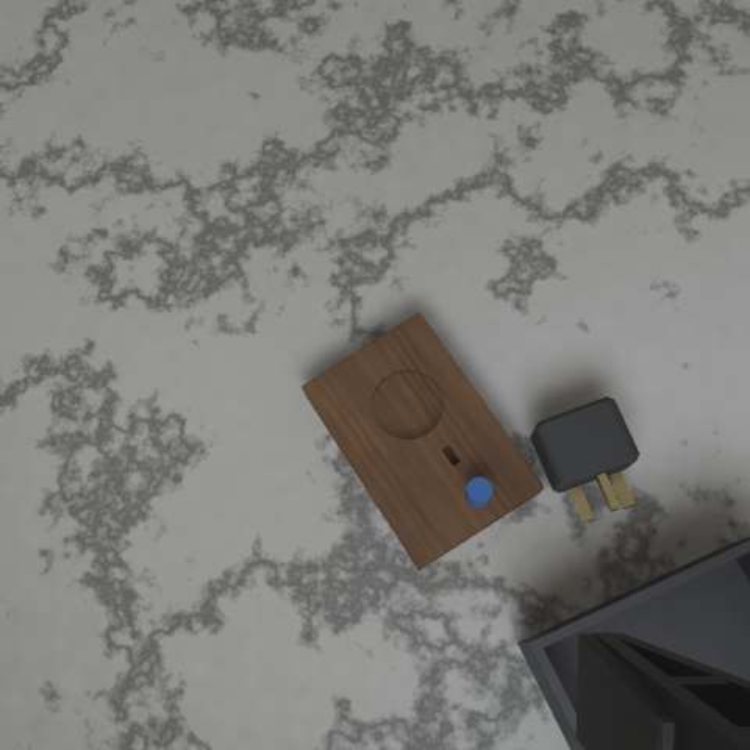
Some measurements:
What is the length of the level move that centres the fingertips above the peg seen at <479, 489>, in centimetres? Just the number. 9.7
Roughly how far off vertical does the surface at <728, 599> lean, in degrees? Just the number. 90
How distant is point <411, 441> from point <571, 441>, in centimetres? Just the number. 8.0
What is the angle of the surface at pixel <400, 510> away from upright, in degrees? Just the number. 90
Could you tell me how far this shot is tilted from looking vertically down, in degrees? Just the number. 16
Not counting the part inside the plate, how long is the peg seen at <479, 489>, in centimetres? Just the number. 1.7
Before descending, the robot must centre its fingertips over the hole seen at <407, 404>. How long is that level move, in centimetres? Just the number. 13.0
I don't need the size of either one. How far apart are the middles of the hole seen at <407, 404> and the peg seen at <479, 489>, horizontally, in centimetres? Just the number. 5.9
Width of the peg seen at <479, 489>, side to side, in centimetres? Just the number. 1.3
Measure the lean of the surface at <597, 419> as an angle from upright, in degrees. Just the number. 90
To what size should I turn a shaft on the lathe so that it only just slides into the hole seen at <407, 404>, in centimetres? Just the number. 3.8
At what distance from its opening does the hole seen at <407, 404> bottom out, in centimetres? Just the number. 0.5
